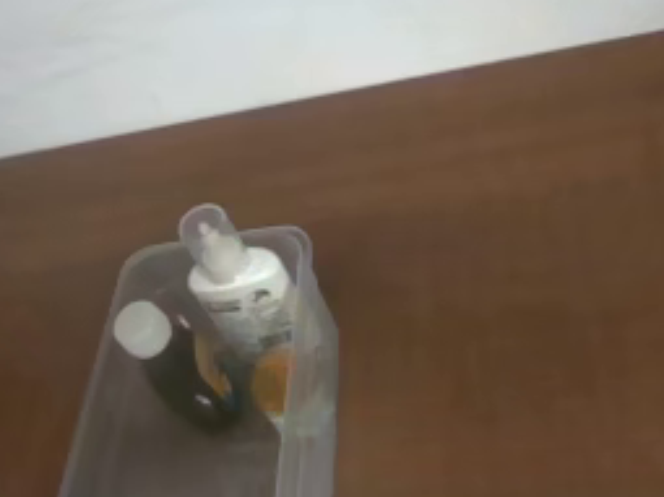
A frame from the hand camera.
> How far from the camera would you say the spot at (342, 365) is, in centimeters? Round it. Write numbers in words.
fifty-nine centimetres
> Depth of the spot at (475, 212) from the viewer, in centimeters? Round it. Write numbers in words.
sixty-three centimetres
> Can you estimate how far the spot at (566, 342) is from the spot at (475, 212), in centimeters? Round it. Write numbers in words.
thirteen centimetres
